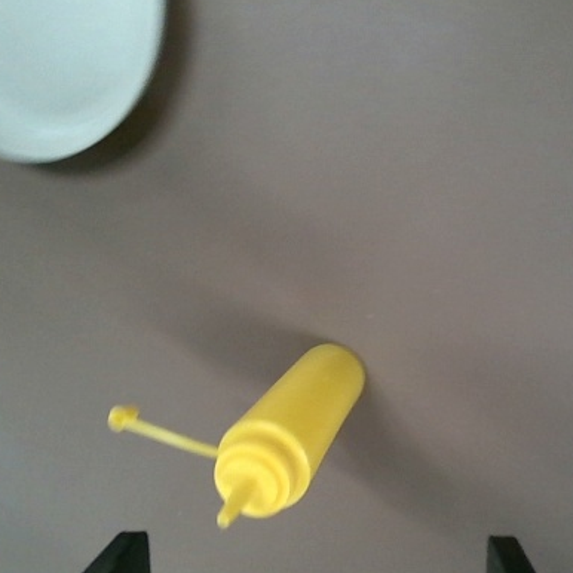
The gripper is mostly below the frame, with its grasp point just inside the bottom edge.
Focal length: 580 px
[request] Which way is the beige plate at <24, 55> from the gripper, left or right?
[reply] Left
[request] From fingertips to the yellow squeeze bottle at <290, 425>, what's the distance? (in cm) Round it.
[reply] ~11 cm
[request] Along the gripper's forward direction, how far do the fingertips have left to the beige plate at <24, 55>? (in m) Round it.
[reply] ~0.25 m
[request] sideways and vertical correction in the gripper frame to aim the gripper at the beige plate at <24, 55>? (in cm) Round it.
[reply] 22 cm to the left, 22 cm up
